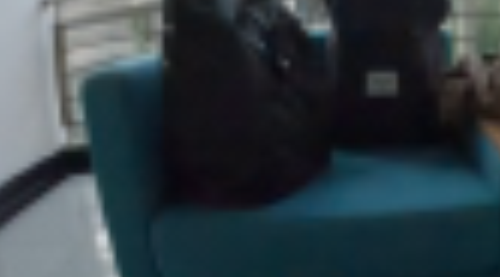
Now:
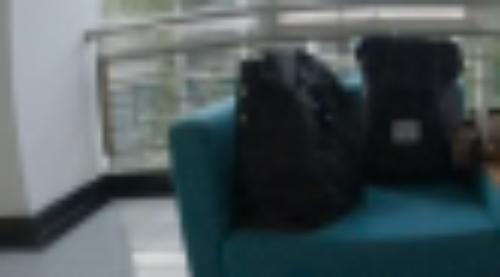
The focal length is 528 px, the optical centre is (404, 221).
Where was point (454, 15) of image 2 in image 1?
out of view
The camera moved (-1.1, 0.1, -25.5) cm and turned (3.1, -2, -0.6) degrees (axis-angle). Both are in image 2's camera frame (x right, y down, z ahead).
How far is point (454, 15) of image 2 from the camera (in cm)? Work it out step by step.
Match in image 1: out of view, so can't triangulate
Depth: about 292.2 cm
